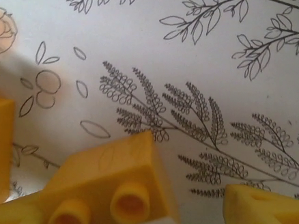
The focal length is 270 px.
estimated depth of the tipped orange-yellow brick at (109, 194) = 6.6 centimetres
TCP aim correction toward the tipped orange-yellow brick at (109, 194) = left: 1.0 centimetres, up: 2.1 centimetres
